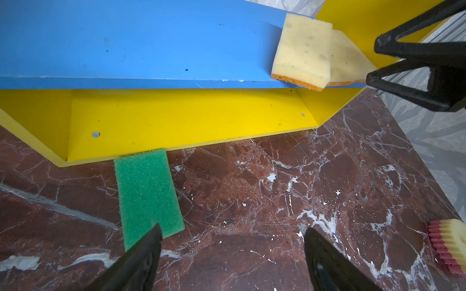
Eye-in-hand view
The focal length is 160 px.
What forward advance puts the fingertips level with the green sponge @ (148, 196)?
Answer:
108 millimeters
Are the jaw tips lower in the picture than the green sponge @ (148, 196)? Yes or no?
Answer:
Yes
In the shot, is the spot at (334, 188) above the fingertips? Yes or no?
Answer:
Yes
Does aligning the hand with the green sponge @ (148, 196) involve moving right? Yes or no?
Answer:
No
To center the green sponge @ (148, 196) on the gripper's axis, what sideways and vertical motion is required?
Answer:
Left: 110 millimeters and down: 70 millimeters
